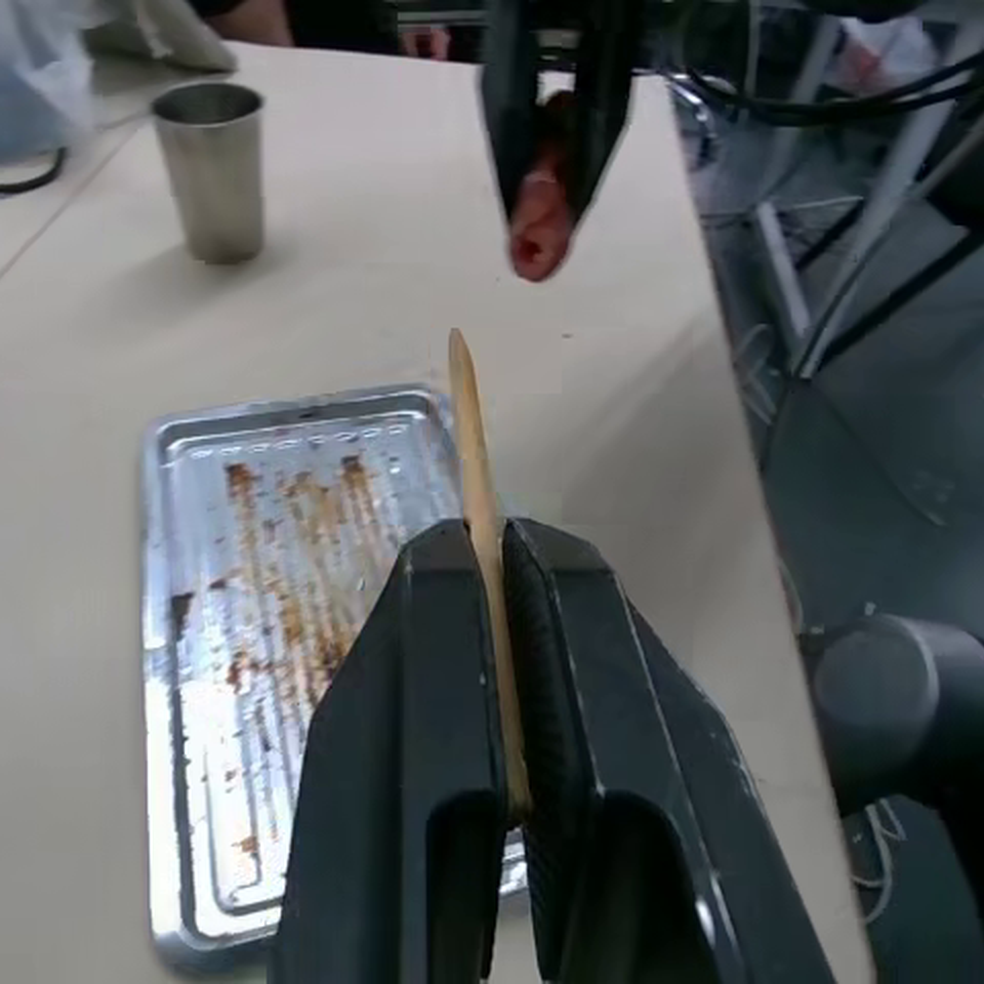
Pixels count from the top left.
**For a 4 centimeters opening, is the cup narrow enough? Format: JSON**
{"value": false}

**Next: overall length of the cup. (Unit: centimetres) Format: JSON**
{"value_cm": 9.7}

**distance from camera to the cup in centimetres? Format: JSON**
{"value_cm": 42.6}

